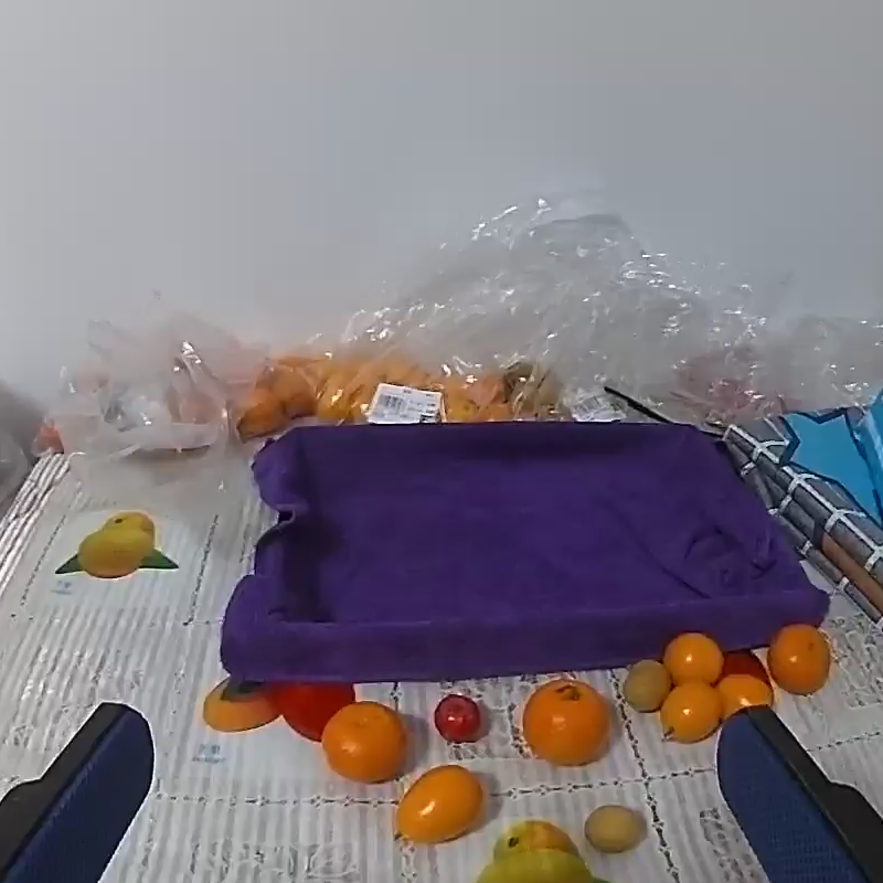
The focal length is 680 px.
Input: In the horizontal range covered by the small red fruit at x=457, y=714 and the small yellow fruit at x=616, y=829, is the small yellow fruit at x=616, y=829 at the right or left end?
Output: Right.
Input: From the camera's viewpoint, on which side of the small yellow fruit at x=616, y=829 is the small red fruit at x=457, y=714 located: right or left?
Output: Left.
